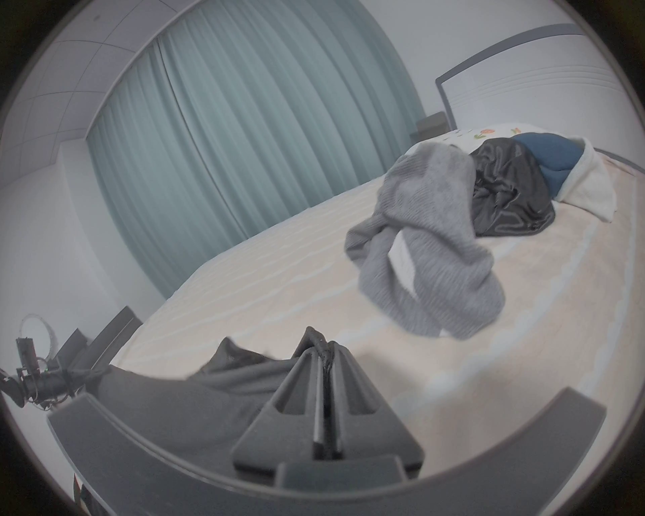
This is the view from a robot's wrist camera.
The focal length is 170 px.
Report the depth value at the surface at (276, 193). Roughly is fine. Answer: Close to 123 cm.
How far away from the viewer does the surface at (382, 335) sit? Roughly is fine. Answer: The camera is 14 cm from the surface at (382, 335).
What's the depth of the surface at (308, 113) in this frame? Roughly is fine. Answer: Its depth is about 98 cm.
